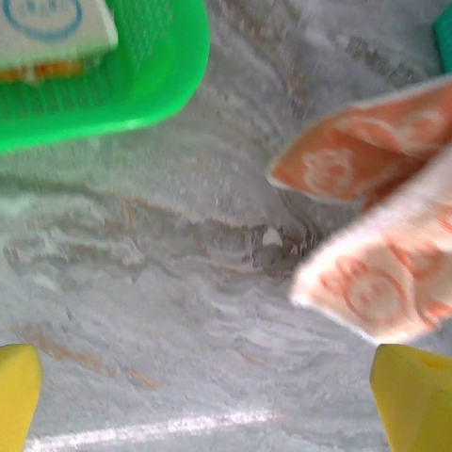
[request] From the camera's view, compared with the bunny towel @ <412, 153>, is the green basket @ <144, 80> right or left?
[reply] left
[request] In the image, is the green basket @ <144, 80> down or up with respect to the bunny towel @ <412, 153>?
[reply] up
